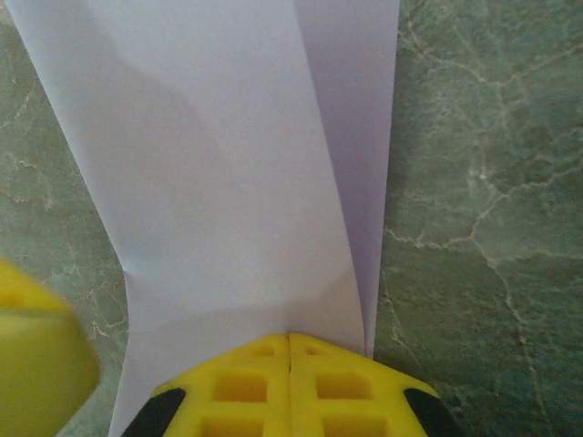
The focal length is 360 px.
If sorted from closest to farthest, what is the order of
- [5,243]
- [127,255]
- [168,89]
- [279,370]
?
[279,370], [168,89], [127,255], [5,243]

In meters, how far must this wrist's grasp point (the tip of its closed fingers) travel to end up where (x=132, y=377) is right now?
0.062

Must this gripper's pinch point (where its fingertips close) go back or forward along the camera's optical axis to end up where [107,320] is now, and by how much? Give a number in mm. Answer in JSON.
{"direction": "forward", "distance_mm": 27}

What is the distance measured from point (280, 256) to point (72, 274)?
0.099 m

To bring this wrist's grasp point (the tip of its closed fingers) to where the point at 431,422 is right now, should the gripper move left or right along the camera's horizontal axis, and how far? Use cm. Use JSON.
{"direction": "right", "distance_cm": 1.8}

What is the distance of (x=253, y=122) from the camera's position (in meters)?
0.071

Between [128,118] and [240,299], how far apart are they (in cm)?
5.8

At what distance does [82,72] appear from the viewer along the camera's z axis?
0.347 feet

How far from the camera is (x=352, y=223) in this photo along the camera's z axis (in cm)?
6.2

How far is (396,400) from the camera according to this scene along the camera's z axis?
0.051 meters

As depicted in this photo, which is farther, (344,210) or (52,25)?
(52,25)

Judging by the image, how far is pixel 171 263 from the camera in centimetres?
9.6

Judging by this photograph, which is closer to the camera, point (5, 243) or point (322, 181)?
point (322, 181)

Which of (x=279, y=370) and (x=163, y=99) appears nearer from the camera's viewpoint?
(x=279, y=370)

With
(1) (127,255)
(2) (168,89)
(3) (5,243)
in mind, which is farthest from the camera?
(3) (5,243)

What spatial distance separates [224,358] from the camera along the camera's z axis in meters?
0.065

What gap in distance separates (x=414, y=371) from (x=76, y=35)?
0.124m

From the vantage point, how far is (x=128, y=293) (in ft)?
0.362

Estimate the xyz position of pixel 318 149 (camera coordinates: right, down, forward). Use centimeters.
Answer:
(0.4, -1.2, 6.4)

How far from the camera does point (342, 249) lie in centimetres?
6.4

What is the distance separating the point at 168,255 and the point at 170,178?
0.021 metres

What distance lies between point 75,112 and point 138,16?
0.140ft

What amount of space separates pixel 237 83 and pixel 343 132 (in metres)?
0.026

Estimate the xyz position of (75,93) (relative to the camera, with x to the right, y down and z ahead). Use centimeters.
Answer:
(-6.8, -3.8, 11.0)

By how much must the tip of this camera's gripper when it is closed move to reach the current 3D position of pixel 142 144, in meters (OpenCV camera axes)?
(-0.041, -0.054, 0.001)

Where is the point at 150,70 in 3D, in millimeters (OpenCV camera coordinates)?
(-36, -36, 87)

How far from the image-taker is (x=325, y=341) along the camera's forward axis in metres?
0.069
